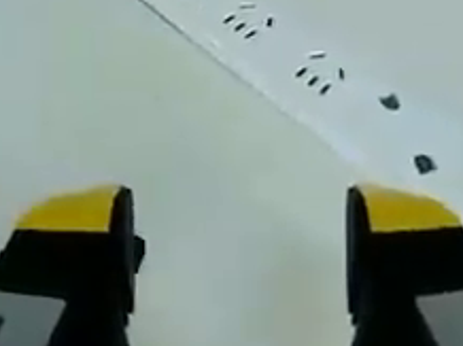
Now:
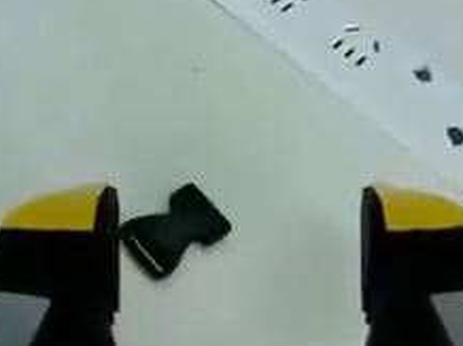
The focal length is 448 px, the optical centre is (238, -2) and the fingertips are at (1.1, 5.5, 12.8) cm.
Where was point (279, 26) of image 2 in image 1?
[242, 53]
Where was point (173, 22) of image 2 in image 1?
[133, 49]
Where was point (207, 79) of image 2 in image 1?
[166, 107]
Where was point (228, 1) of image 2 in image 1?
[190, 27]
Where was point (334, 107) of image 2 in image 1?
[297, 134]
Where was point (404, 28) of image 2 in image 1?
[371, 53]
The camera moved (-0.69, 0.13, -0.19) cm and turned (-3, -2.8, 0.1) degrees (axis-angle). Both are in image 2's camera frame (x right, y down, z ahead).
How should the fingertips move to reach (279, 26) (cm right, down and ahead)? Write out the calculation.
Match in image 1: (242, 53)
Lens distortion: small
Corrected for the turn = (242, 53) rotated by (3, 2.8, -0.1) degrees = (264, 29)
Disparity in x = 264 - 279 = -15 px
Pixels from centre = 264 - 238 = 26 px
Depth = (focal length × move right - pixels from centre × move ahead) / disparity = (448 × (-0.69) - 26 × (-0.19)) / (-15) = (-309.12 - (-4.94)) / (-15) = -304.18 / (-15) = 20.3 cm
Right of the camera = (x - centre x) × depth / focal length = (279 - 238) × 20.3 / 448 = 1.9 cm
Down from the camera = (y - centre y) × depth / focal length = (26 - (-2)) × 20.3 / 448 = 1.3 cm
From the fingertips = (right, down, depth) - fingertips = (1.9, 1.3, 20.3) - (1.1, 5.5, 12.8) = (0.8, -4.2, 7.5) cm
If I closed now, would that point be between the fingertips? no
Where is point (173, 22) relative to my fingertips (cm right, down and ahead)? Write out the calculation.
Match in image 1: (133, 49)
Lens distortion: small
Corrected for the turn = (133, 49) rotated by (3, 2.8, -0.1) degrees = (156, 25)
Disparity in x = 156 - 173 = -17 px
Pixels from centre = 156 - 238 = -82 px
Depth = (focal length × move right - pixels from centre × move ahead) / disparity = (448 × (-0.69) - (-82) × (-0.19)) / (-17) = (-309.12 - 15.58) / (-17) = -324.7 / (-17) = 19.1 cm
Right of the camera = (x - centre x) × depth / focal length = (173 - 238) × 19.1 / 448 = -2.8 cm
Down from the camera = (y - centre y) × depth / focal length = (22 - (-2)) × 19.1 / 448 = 1.0 cm
From the fingertips = (right, down, depth) - fingertips = (-2.8, 1.0, 19.1) - (1.1, 5.5, 12.8) = (-3.9, -4.5, 6.3) cm
If I closed now, would that point be between the fingertips? no
